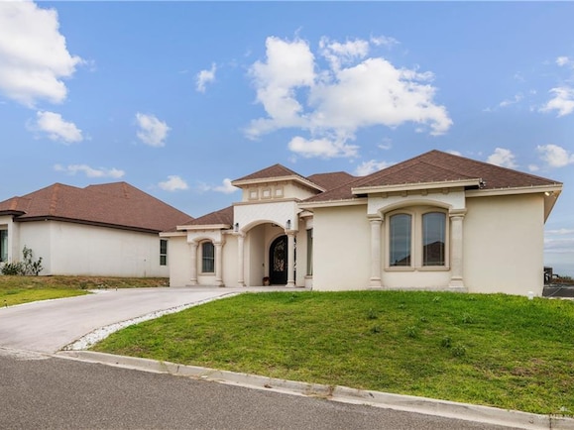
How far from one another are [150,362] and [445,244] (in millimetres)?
10491

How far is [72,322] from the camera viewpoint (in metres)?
13.0

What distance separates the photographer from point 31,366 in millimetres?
8820

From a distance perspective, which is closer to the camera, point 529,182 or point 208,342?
point 208,342

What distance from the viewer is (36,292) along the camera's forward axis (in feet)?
65.0

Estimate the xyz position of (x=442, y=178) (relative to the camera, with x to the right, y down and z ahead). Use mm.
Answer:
(5087, -1181, 15062)

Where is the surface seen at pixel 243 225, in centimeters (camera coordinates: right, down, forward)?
(-226, 54, 2361)

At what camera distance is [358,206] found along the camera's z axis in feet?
55.6

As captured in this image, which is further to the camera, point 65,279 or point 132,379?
point 65,279

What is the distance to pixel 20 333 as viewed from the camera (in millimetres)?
12073

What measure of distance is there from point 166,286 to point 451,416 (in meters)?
23.6

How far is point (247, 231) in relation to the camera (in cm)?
2415

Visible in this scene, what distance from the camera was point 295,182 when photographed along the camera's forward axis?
75.5 feet

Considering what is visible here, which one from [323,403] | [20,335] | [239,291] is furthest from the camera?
[239,291]

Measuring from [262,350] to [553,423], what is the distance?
197 inches

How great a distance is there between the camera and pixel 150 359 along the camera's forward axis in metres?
9.06

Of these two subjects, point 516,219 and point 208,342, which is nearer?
point 208,342

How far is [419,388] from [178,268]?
21.2 metres

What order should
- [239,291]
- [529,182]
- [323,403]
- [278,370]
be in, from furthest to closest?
[239,291] > [529,182] > [278,370] > [323,403]

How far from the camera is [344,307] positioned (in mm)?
12112

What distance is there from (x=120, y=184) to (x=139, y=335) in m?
27.0

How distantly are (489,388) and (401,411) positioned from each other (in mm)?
1588

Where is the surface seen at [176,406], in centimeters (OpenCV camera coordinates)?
(-156, 272, 645)
